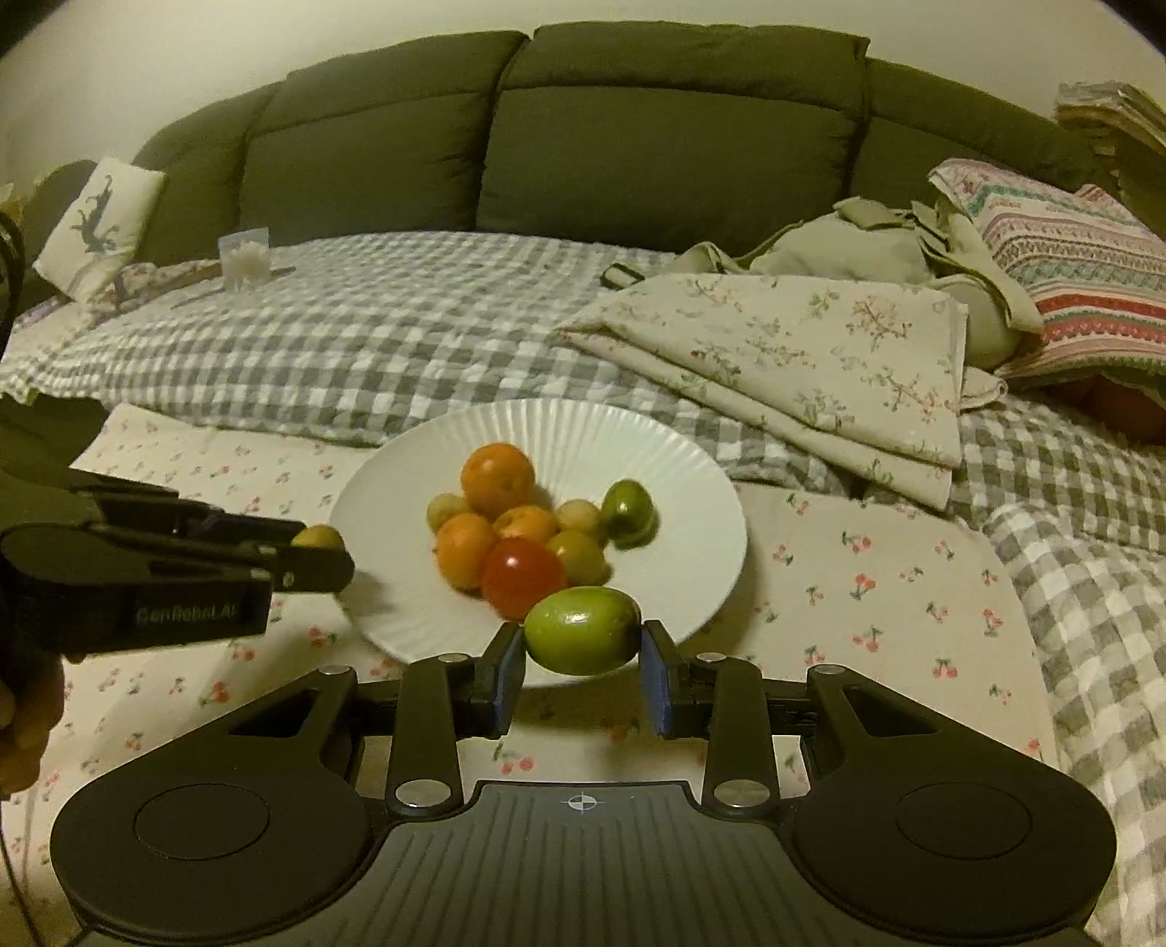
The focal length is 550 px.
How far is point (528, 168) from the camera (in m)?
0.730
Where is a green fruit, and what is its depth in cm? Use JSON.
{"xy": [584, 629], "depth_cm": 13.1}
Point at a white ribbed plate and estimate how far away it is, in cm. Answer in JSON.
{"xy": [581, 445], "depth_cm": 33.7}
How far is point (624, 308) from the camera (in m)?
0.415
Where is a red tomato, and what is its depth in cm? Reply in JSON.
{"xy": [519, 573], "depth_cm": 23.5}
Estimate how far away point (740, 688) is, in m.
0.086
